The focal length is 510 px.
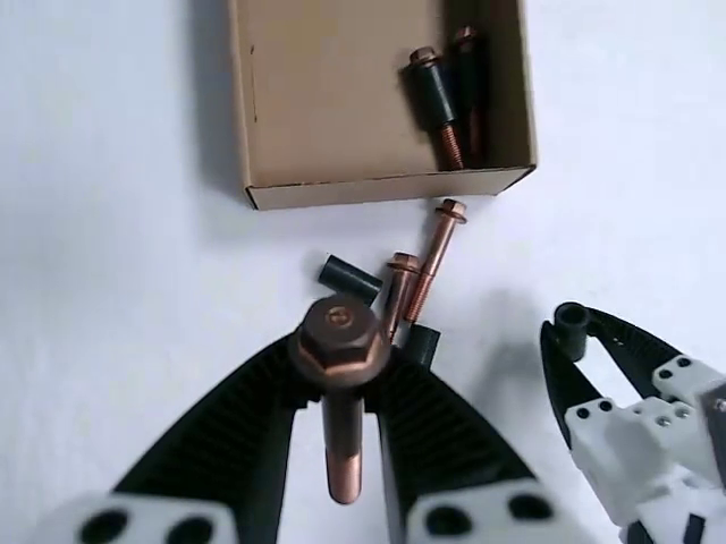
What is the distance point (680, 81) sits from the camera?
0.351 metres

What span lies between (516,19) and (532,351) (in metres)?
0.191

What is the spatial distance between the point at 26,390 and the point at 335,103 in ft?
0.799

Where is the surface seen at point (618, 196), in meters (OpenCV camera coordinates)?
(0.167, -0.049, 0.336)

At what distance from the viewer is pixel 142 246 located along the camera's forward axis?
302mm

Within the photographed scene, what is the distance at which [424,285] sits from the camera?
0.309 m

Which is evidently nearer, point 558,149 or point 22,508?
point 22,508

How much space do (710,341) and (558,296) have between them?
0.338 ft

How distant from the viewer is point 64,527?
0.233 ft

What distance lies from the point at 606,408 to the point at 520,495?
19.7 cm

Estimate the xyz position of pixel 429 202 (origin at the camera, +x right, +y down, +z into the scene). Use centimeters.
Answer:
(4.1, -4.4, 32.2)

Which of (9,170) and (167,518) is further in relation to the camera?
(9,170)

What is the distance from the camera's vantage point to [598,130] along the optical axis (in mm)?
341

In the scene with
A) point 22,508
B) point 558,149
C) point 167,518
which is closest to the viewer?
point 167,518

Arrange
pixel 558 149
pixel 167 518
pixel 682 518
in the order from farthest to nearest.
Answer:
pixel 558 149, pixel 682 518, pixel 167 518

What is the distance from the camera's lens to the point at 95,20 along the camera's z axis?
316 millimetres

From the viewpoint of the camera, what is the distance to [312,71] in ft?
1.057

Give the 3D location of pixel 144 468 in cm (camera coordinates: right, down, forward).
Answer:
(-3.7, 3.3, 8.6)

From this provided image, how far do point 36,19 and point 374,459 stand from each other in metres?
0.335

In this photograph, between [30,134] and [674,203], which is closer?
[30,134]

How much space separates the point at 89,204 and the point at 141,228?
0.033 meters

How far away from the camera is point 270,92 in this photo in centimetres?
31.8

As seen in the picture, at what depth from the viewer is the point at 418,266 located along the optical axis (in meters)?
0.314
